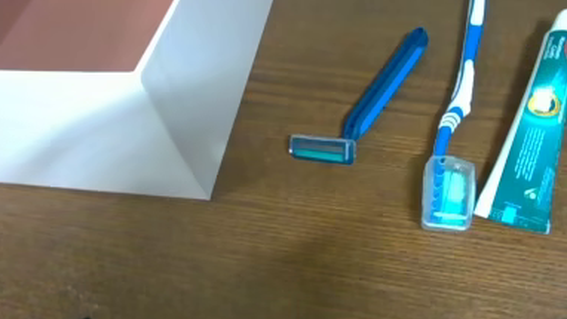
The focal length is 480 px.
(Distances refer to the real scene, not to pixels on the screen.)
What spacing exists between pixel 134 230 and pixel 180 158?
0.182 ft

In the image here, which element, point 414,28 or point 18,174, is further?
point 414,28

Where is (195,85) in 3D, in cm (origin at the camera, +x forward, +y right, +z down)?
(23.1, -4.0, -3.5)

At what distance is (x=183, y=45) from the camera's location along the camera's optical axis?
216mm

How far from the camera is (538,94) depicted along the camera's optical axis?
240 millimetres

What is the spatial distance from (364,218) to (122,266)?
12.2cm

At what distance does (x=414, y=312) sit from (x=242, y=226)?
9.4cm

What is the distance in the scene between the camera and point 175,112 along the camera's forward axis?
214 mm

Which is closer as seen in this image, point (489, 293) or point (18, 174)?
point (489, 293)

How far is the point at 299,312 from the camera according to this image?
0.706ft

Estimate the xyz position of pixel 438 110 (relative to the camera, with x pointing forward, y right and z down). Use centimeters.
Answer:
(26.7, 8.8, -2.8)

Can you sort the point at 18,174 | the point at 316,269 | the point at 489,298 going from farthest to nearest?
the point at 18,174 → the point at 316,269 → the point at 489,298

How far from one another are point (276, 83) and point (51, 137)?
12.8 centimetres

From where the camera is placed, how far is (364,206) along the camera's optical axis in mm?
240

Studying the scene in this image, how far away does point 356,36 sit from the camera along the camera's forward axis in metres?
0.31

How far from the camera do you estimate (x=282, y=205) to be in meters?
0.25

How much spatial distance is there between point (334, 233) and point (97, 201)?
0.13 m

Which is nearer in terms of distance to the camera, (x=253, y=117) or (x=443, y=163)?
(x=443, y=163)

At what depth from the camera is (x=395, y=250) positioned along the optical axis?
22.4cm

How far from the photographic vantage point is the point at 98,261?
249mm

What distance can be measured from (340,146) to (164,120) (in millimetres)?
95

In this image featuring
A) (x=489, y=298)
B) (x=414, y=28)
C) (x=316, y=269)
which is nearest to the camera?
(x=489, y=298)

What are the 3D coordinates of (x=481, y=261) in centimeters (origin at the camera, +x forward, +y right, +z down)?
(21.2, 9.1, 4.7)
